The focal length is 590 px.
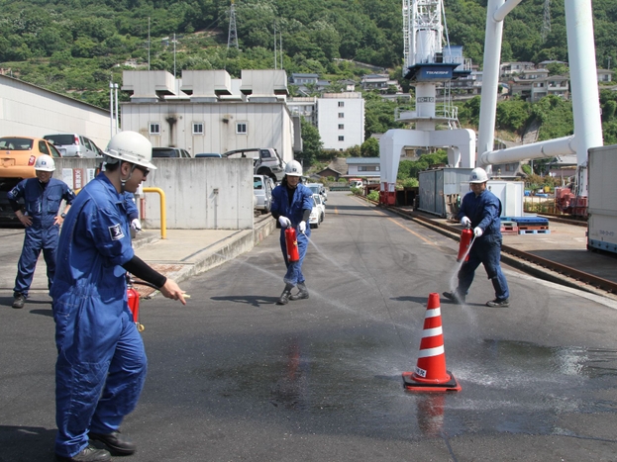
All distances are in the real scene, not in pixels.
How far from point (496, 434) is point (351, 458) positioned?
3.82ft

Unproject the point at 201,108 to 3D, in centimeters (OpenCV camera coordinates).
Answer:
(-773, -888, 4272)

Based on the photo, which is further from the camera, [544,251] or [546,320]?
[544,251]

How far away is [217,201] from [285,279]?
9.16 m

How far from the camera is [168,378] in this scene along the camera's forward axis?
17.7 feet

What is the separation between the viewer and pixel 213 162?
17496mm

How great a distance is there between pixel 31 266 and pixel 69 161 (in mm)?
10391

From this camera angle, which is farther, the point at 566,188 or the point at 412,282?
the point at 566,188

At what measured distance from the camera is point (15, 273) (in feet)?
33.7

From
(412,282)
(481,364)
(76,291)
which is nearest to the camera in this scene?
(76,291)

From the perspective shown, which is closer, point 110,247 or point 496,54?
point 110,247

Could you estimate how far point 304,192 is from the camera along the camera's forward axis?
9.24 meters

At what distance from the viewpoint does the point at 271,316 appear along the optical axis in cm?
806

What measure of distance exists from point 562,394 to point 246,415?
9.11 ft

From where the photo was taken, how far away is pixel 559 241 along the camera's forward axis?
18.7 metres

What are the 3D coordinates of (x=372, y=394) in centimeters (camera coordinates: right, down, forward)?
(55, 141, 509)

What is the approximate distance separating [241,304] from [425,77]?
38.3m

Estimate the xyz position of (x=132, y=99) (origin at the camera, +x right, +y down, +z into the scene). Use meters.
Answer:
(-13.67, -10.21, 45.84)

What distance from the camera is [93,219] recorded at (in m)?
3.57

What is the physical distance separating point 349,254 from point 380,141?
31.7m

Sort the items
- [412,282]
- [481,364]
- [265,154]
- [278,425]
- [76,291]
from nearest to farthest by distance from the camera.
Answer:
[76,291] < [278,425] < [481,364] < [412,282] < [265,154]

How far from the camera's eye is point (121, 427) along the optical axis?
4.31m

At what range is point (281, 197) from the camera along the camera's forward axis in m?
9.25
